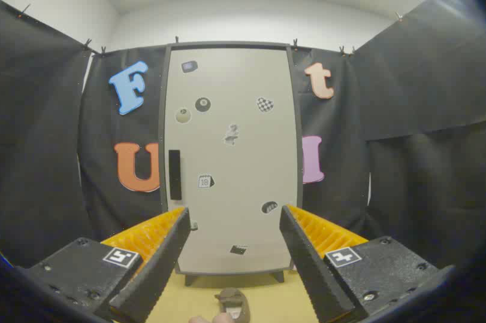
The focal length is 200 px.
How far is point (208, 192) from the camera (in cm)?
47.9
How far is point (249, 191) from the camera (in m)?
0.482
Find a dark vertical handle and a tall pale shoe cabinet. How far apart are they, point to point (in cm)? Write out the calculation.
Dark vertical handle: at (175, 174), depth ≈ 46.8 cm
Tall pale shoe cabinet: at (232, 159), depth ≈ 49.0 cm
Difference in the image plane ≈ 14.9 cm
Depth difference = 49.0 - 46.8 = 2.2 cm
Distance = sqrt(difference in the image plane^2 + depth difference^2) = sqrt(14.9^2 + 2.2^2) = 15.1 cm
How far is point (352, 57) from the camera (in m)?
1.048
